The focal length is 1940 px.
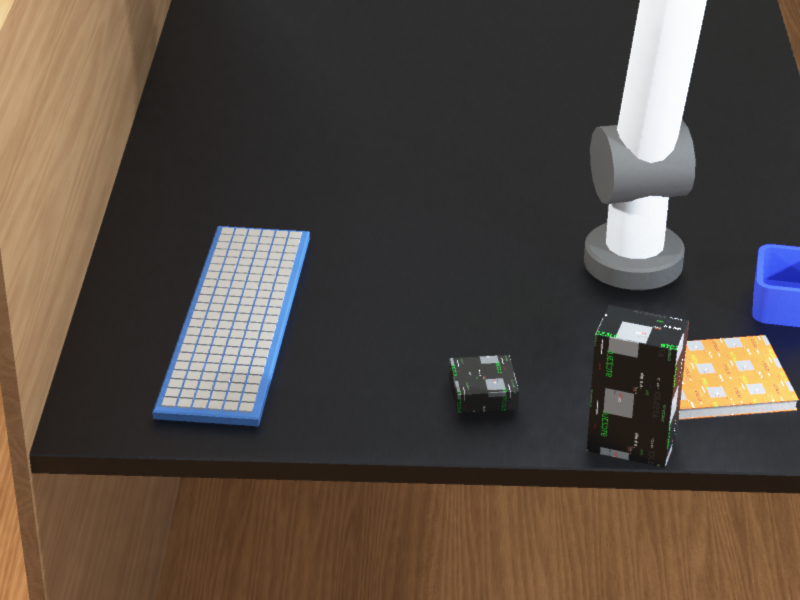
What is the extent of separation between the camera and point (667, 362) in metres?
2.206

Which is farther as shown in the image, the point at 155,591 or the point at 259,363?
the point at 155,591

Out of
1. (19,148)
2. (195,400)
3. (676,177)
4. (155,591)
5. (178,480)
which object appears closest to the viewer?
(19,148)

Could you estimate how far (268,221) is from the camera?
9.012 feet

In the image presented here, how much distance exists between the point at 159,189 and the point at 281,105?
1.011 feet

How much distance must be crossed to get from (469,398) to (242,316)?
34.2 centimetres

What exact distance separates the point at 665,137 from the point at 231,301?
1.978 ft

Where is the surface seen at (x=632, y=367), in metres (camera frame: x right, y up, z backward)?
(0.267, -0.077, -2.226)

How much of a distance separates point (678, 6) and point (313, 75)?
92.1cm

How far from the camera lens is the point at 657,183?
2.530 m

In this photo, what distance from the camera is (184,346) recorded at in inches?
96.84

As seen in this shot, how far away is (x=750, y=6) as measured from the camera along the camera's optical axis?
3349mm

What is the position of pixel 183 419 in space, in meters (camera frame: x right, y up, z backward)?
(-0.263, -0.145, -2.353)

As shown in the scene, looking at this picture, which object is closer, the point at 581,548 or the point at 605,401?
the point at 605,401

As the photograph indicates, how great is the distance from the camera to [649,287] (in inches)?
102.30

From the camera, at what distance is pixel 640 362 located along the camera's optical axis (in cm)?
221.8

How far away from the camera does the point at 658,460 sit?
89.92 inches
